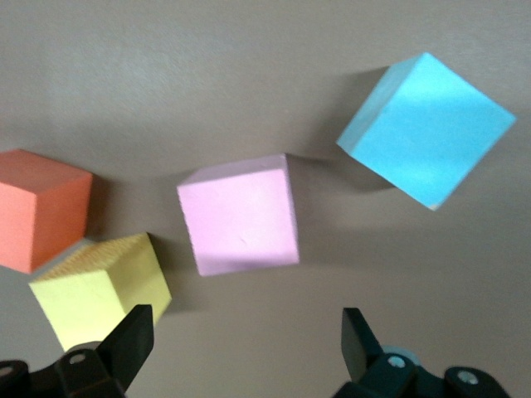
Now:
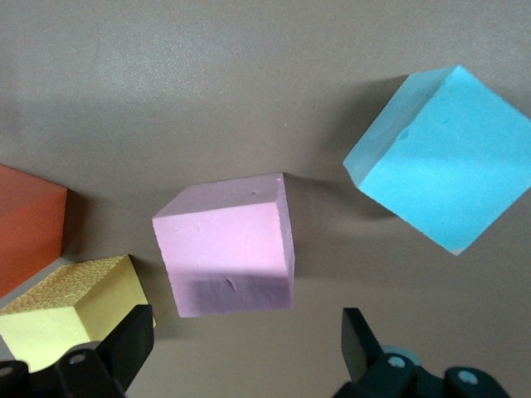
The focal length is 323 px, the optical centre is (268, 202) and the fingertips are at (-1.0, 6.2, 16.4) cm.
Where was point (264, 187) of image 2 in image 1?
[270, 162]
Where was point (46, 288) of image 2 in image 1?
[74, 261]
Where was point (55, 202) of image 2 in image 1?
[82, 185]
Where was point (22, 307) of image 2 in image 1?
[58, 274]
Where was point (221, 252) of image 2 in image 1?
[236, 214]
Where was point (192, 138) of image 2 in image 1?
[205, 125]
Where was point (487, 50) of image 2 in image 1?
[453, 45]
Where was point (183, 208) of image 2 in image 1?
[203, 179]
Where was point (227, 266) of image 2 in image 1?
[241, 226]
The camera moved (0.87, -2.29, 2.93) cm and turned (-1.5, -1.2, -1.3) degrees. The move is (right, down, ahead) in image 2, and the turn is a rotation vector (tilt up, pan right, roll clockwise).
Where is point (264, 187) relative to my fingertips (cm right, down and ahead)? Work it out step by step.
In image 1: (270, 162)
Lens distortion: small
With the camera's turn undone = (270, 162) rotated by (1.5, 1.2, 1.3) degrees = (278, 154)
Disparity in y = 154 - 187 = -33 px
Pixels from centre = 154 - 202 = -48 px
Depth = (focal length · move down - pixels from centre · move ahead) / disparity = (323 · (-2.29) - (-48) · 2.93) / (-33) = (-739.67 - (-140.64)) / (-33) = -599.03 / (-33) = 18.2 cm
Right of the camera = (x - centre x) · depth / focal length = (264 - 268) · 18.2 / 323 = -0.2 cm
Down from the camera = (y - centre y) · depth / focal length = (187 - 202) · 18.2 / 323 = -0.8 cm
From the fingertips = (right, down, depth) - fingertips = (-0.2, -0.8, 18.2) - (-1.0, 6.2, 16.4) = (0.8, -7.0, 1.8) cm
Between the fingers? no
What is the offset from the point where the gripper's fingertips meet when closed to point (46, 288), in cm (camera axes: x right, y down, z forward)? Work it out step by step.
In image 1: (74, 261)
Lens distortion: small
With the camera's turn undone = (74, 261) rotated by (1.5, 1.2, 1.3) degrees = (83, 247)
Disparity in y = 247 - 288 = -41 px
Pixels from centre = 247 - 202 = 45 px
Depth = (focal length · move down - pixels from centre · move ahead) / disparity = (323 · (-2.29) - 45 · 2.93) / (-41) = (-739.67 - 131.85) / (-41) = -871.52 / (-41) = 21.3 cm
Right of the camera ≈ -14.9 cm
Down from the camera ≈ 5.7 cm
From the fingertips = (right, down, depth) - fingertips = (-14.9, 5.7, 21.3) - (-1.0, 6.2, 16.4) = (-13.9, -0.5, 4.9) cm
Between the fingers? no
